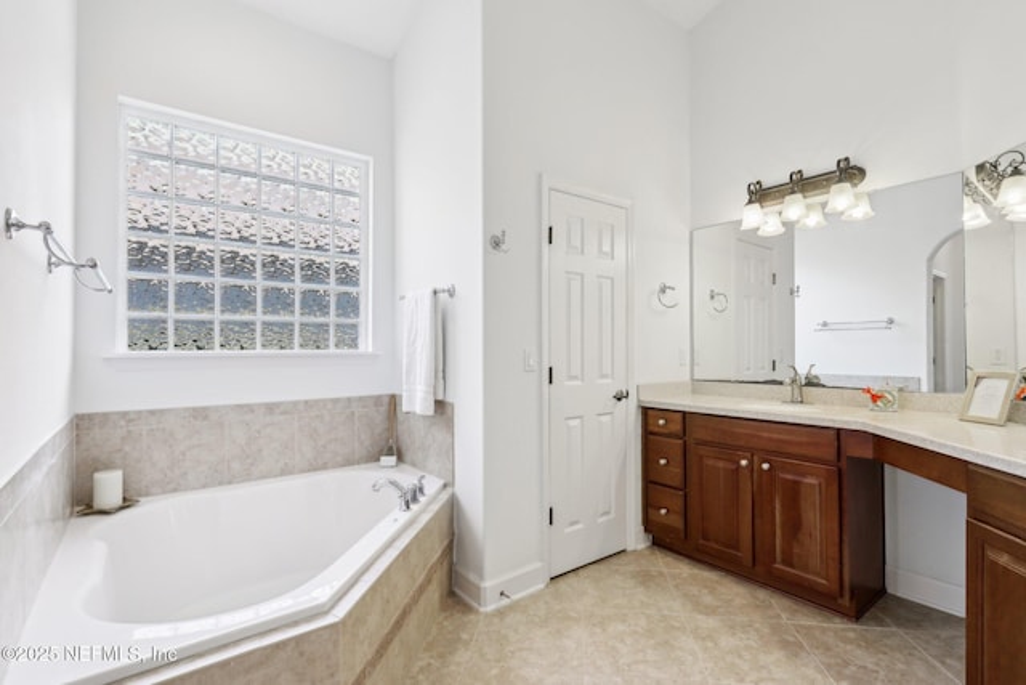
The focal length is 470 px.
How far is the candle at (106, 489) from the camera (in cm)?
203.9
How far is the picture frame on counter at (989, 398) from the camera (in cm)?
192.2
